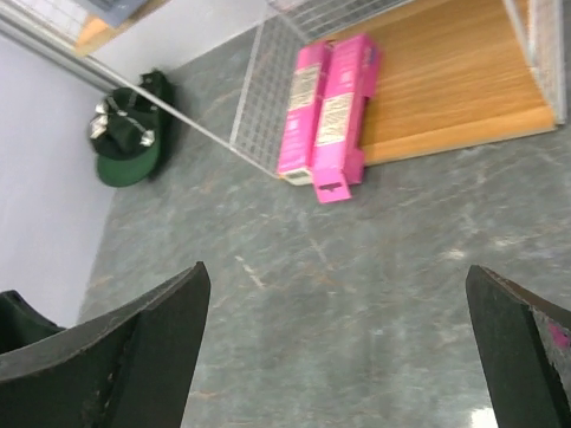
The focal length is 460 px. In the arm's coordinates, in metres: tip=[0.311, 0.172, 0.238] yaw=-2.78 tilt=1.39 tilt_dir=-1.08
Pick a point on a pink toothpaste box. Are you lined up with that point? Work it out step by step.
Pink toothpaste box: at (310, 79)
Spot straight below the gripper: (534, 369)
Gap right in the image: about -0.159 m
Gap up in the image: about 0.305 m
Image right, in the arm's axes = (cos(yaw), sin(yaw)) = (cos(-2.78), sin(-2.78)) = (-0.935, -0.354)
Image up, in the arm's axes = (-sin(yaw), cos(yaw)) = (0.354, -0.935)
Move = gap right * image right + gap up * image up = -0.159 * (-0.935, -0.354) + 0.305 * (0.354, -0.935) = (0.257, -0.229) m
Target = tip + move = (0.311, 0.172) + (0.257, -0.229) = (0.568, -0.057) m
Length of the move = sqrt(0.257^2 + (-0.229)^2) = 0.344 m
Lined up (within 0.02 m)? 0.344 >= 0.02, so no
